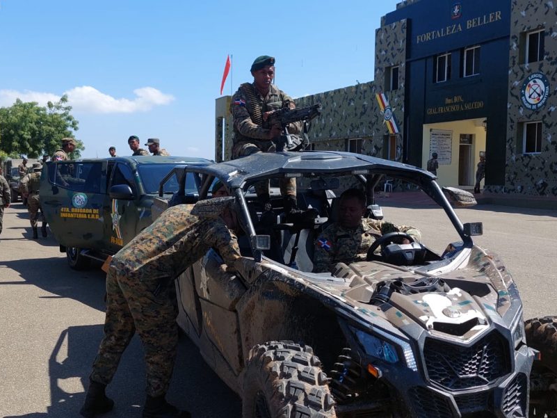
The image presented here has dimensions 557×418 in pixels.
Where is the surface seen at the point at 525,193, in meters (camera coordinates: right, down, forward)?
(8.95, -0.58, 21.79)

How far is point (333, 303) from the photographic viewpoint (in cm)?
265

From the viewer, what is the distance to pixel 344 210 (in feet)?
13.2

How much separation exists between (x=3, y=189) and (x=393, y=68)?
822 inches

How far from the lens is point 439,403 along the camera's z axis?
2.44 m

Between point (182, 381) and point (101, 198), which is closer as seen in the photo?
point (182, 381)

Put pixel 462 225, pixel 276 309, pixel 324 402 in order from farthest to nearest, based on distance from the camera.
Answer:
pixel 462 225, pixel 276 309, pixel 324 402

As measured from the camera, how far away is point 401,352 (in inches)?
96.2

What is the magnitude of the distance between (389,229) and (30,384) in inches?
114

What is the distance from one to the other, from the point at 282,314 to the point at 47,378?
2393 mm

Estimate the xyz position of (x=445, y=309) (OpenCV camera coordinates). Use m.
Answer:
(0.74, 0.45, 2.63)

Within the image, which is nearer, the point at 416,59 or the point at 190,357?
the point at 190,357

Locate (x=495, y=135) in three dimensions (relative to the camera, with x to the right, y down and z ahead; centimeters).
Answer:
(828, -279, 2286)

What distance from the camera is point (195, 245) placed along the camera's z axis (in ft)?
11.5

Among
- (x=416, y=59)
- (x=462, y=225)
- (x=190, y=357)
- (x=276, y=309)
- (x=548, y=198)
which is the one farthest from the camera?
(x=416, y=59)

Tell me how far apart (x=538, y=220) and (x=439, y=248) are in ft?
20.8

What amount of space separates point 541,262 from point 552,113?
13.6 meters

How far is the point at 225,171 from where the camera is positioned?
3.71m

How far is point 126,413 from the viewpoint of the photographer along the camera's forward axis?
3.76 m

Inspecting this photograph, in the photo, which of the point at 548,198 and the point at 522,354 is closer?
the point at 522,354

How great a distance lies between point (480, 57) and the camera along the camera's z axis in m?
23.4

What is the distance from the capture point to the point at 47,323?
581 centimetres

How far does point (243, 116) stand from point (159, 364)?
2560 mm
